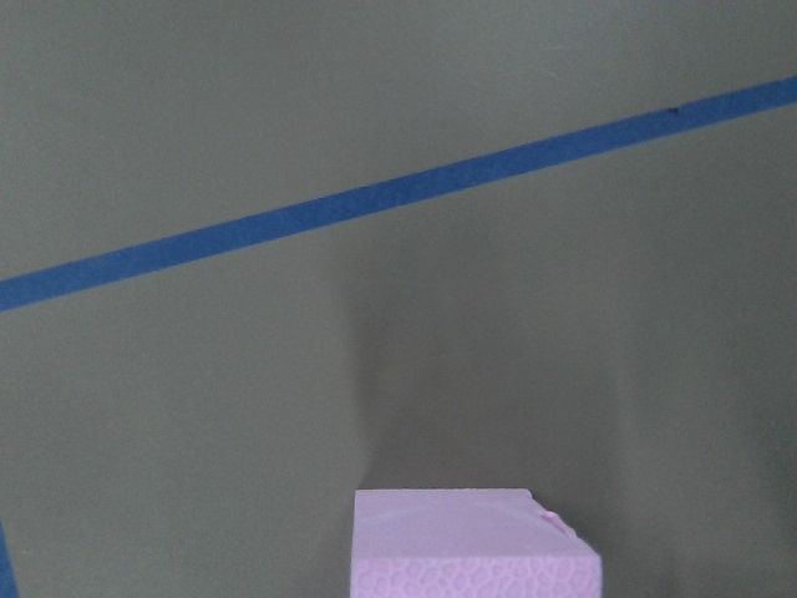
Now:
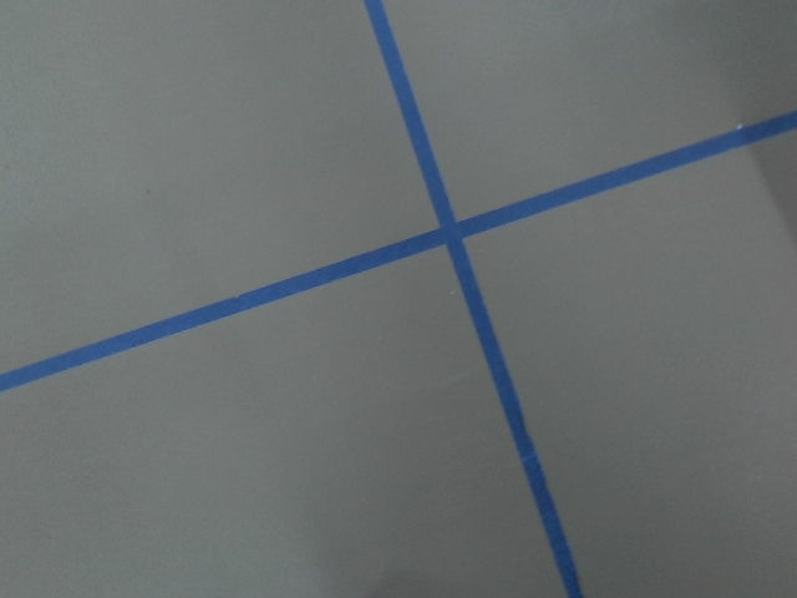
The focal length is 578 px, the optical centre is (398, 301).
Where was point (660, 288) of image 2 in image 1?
out of view
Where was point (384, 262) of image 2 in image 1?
out of view
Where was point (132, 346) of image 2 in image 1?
[501, 177]
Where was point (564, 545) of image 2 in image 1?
out of view
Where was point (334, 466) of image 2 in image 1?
out of view
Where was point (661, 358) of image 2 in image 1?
out of view
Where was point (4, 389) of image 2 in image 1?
[270, 239]
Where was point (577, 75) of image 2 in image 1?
out of view
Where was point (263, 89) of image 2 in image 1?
out of view
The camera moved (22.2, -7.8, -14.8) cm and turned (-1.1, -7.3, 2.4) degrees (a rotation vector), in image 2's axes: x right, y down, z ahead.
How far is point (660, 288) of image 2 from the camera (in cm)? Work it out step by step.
In image 1: out of view, so can't triangulate
Depth ≈ 33.4 cm
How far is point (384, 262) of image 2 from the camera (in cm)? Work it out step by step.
In image 1: out of view, so can't triangulate
Depth ≈ 34.3 cm
